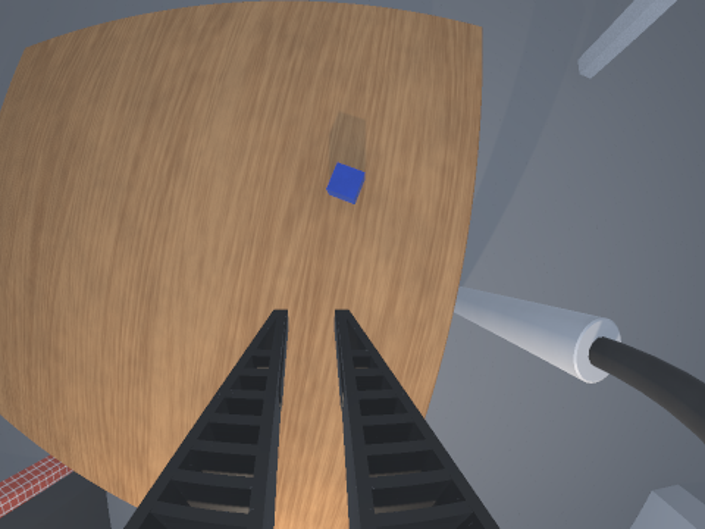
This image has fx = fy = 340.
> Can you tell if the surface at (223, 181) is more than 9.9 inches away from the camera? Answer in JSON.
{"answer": true}
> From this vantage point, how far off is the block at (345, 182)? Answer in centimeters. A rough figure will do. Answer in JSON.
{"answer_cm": 37}
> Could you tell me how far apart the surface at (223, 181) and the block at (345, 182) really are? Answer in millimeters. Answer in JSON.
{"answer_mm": 163}
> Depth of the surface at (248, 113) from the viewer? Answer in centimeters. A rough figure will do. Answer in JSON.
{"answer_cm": 41}
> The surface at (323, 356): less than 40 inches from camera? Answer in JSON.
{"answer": true}
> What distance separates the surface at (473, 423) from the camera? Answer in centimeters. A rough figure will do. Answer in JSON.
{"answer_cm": 132}
